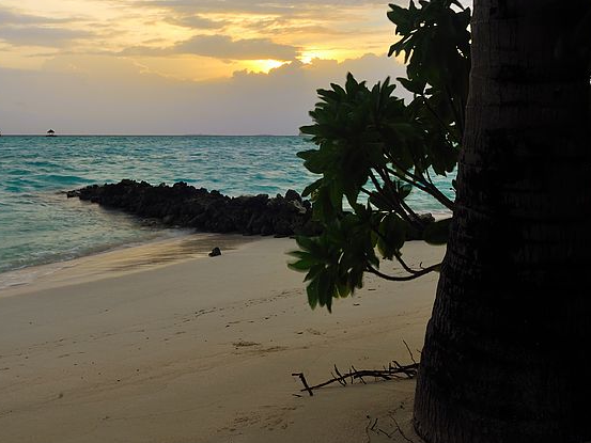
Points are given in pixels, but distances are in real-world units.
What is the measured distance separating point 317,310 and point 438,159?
2.72 meters

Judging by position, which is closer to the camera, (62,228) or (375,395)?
(375,395)

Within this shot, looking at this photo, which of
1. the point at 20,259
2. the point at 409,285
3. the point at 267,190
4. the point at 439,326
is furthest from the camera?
the point at 267,190

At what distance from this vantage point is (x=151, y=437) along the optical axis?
2.95 meters

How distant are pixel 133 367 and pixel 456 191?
2.68m

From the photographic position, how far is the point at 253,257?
983 cm

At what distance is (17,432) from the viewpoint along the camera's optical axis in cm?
316

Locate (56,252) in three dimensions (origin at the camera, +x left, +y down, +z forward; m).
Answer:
(4.16, 0.55, 11.13)

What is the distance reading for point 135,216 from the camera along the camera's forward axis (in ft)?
55.1

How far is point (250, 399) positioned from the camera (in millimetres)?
3376

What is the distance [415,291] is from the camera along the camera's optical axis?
624 cm

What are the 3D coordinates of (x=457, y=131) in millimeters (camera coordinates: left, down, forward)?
(-760, -425, 3153)

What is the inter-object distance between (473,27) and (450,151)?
100cm

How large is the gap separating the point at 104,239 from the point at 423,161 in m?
10.5

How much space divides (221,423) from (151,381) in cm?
101

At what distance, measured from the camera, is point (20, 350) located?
502cm

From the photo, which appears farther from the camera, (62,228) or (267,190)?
(267,190)

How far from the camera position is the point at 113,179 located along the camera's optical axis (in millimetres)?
27828

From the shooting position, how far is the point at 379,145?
8.84ft

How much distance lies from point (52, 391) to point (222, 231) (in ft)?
32.1

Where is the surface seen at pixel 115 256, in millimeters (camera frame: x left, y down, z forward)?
(2971, 587, 10682)

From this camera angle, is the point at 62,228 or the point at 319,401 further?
the point at 62,228

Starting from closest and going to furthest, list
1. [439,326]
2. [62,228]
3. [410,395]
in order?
[439,326] → [410,395] → [62,228]
